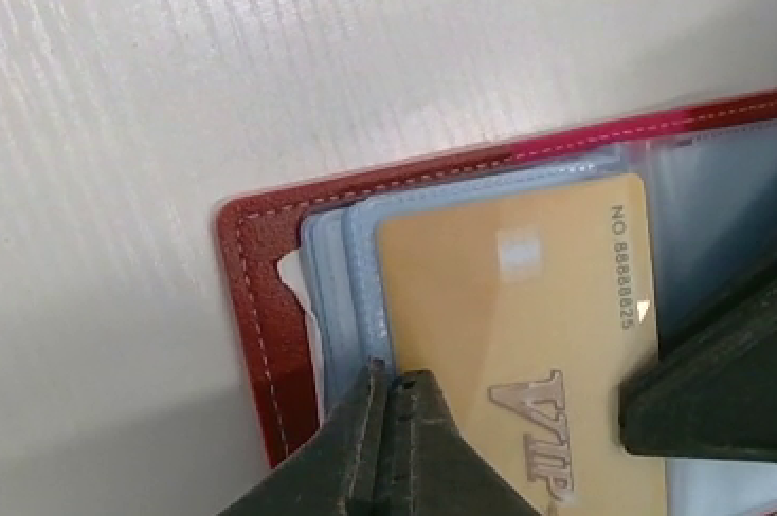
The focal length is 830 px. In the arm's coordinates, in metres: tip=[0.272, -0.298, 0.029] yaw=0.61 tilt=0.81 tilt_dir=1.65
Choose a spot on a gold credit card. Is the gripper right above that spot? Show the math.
Gold credit card: at (521, 297)
Spot straight below the gripper: (372, 369)
Offset right in the image ≈ 0.024 m
Offset up in the image ≈ 0.015 m
Image right, in the arm's axes = (cos(yaw), sin(yaw)) = (cos(0.61), sin(0.61)) = (0.820, 0.573)
Image up, in the arm's axes = (-sin(yaw), cos(yaw)) = (-0.573, 0.820)
Move = offset right × image right + offset up × image up = 0.024 × (0.820, 0.573) + 0.015 × (-0.573, 0.820) = (0.011, 0.026) m
New position = tip + move = (0.272, -0.298) + (0.011, 0.026) = (0.283, -0.272) m
Distance to move = √(0.011² + 0.026²) = 0.028 m
Lined up (within 0.02 m)? 0.028 ≥ 0.02, so no
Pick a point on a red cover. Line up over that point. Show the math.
Red cover: at (257, 223)
Spot straight below the gripper: (372, 369)
Offset right in the image ≈ -0.022 m
Offset up in the image ≈ 0.030 m
Image right, in the arm's axes = (cos(yaw), sin(yaw)) = (cos(0.61), sin(0.61)) = (0.820, 0.573)
Image up, in the arm's axes = (-sin(yaw), cos(yaw)) = (-0.573, 0.820)
Move = offset right × image right + offset up × image up = -0.022 × (0.820, 0.573) + 0.030 × (-0.573, 0.820) = (-0.035, 0.012) m
New position = tip + move = (0.272, -0.298) + (-0.035, 0.012) = (0.237, -0.286) m
Distance to move = √((-0.035)² + 0.012²) = 0.037 m
Lined up before the move (within 0.02 m)? 0.037 ≥ 0.02, so no
